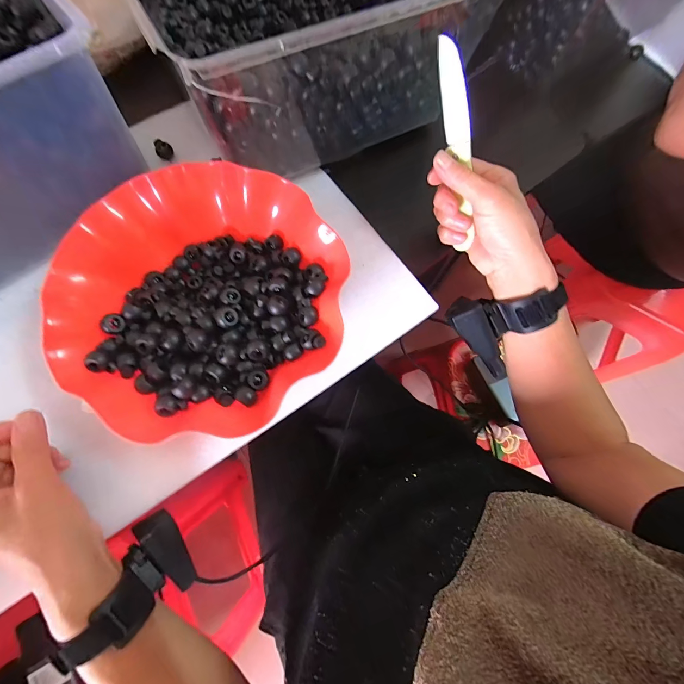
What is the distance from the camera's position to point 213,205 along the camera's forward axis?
0.291 m

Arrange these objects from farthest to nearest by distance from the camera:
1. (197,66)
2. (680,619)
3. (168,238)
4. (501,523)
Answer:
1. (168,238)
2. (501,523)
3. (197,66)
4. (680,619)

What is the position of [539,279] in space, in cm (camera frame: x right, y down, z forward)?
(17.3, -5.5, 27.9)

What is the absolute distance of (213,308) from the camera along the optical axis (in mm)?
275

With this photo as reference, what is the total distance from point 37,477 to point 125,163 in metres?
0.274

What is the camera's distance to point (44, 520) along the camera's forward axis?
0.713 feet

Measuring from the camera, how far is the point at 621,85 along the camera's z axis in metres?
0.476

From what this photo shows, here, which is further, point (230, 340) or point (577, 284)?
point (577, 284)

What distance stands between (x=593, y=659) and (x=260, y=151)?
0.412 m

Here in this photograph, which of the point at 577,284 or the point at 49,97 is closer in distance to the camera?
the point at 49,97

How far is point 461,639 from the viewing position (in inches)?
7.32

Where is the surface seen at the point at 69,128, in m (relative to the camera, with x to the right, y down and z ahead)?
(-0.223, -0.174, 0.259)

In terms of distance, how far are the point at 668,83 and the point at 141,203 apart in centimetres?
66.6

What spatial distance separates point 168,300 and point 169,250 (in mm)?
59

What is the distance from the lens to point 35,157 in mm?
257

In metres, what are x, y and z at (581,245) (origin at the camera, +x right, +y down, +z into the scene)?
(0.510, -0.205, 0.676)

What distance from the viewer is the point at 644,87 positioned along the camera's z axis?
0.453 metres

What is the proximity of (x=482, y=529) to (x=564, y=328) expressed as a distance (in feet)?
0.629

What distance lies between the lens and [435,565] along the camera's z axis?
23.2 centimetres

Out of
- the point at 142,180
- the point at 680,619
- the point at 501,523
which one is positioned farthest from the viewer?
the point at 142,180

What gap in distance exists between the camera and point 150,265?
29.6 centimetres

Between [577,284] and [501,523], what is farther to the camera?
[577,284]

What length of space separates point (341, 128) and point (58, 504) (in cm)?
39.4
